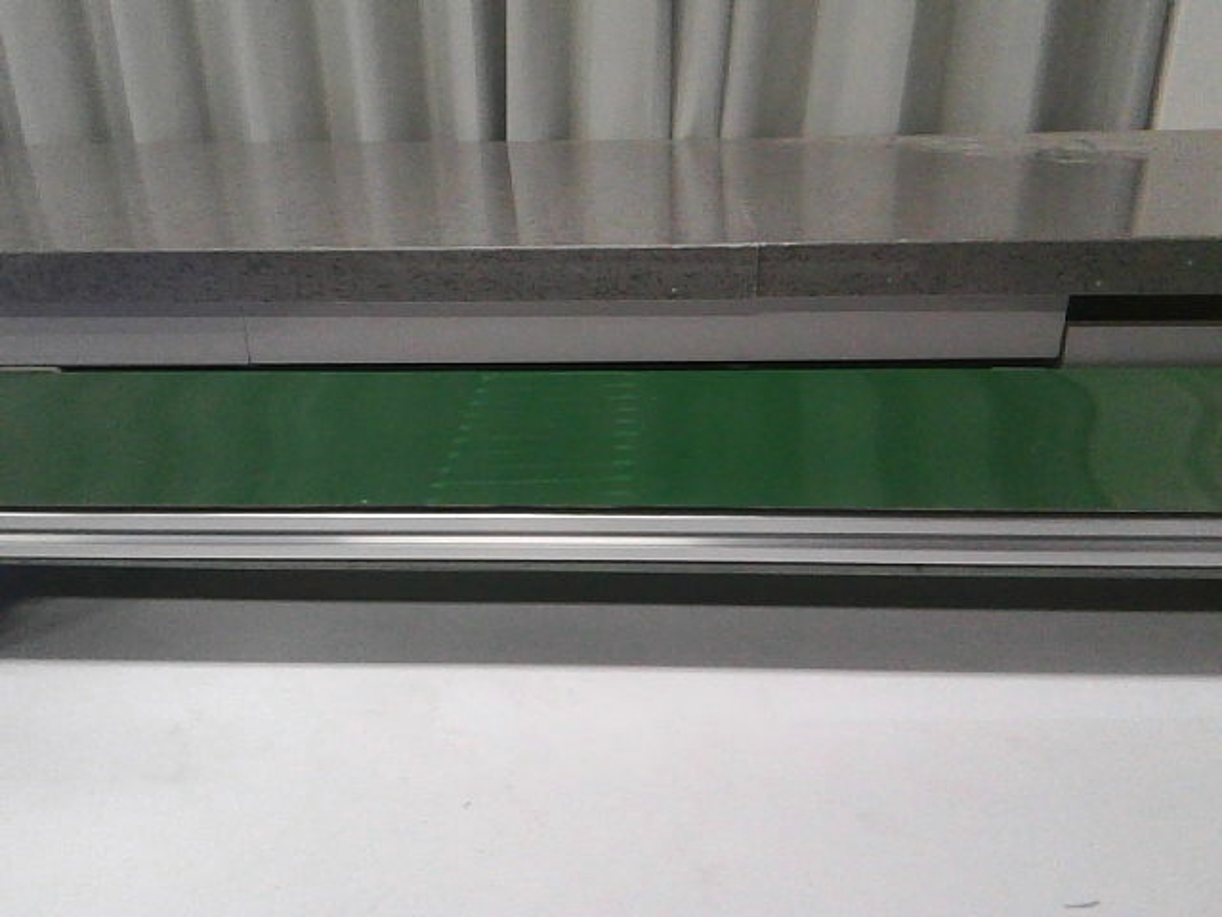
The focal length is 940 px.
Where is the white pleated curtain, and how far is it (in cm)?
(73, 71), 127.0 cm
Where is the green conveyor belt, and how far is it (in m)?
(976, 440), 0.404 m
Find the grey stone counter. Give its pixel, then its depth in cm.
(1138, 214), 120.3 cm
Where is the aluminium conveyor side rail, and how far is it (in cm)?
(482, 539), 36.7 cm
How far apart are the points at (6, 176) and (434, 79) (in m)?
0.64
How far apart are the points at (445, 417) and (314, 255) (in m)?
0.28
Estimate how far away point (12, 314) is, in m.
0.70
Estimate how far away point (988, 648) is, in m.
0.38
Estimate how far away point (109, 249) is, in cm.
66.2
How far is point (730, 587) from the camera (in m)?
0.43
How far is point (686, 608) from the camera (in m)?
0.41
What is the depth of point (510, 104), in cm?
122.0
